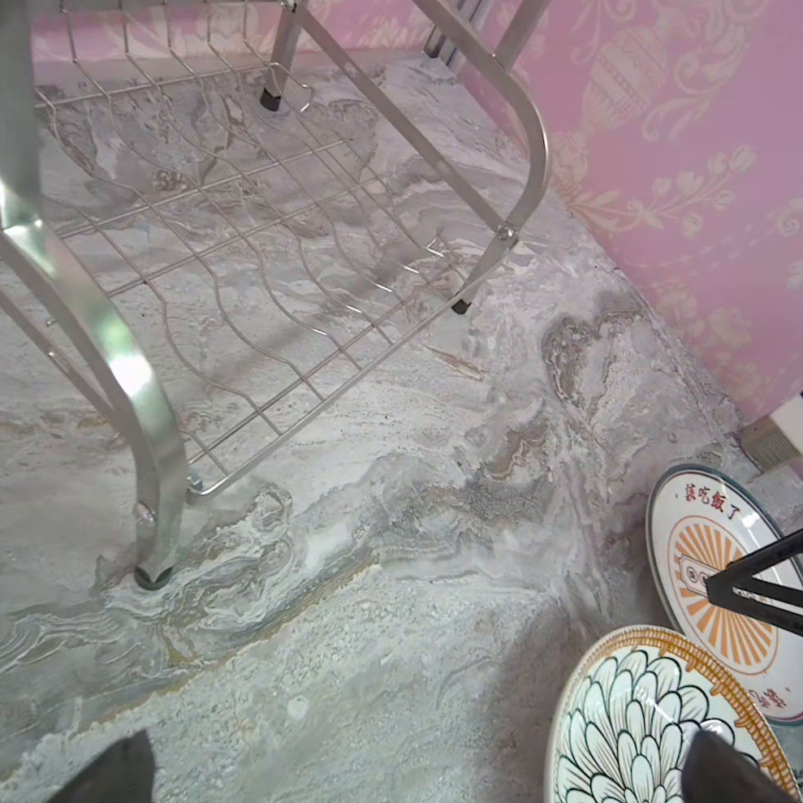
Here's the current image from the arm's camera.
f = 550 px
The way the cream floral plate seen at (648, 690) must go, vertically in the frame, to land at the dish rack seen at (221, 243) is up.
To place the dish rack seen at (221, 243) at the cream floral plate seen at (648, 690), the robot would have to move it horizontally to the right in the image.
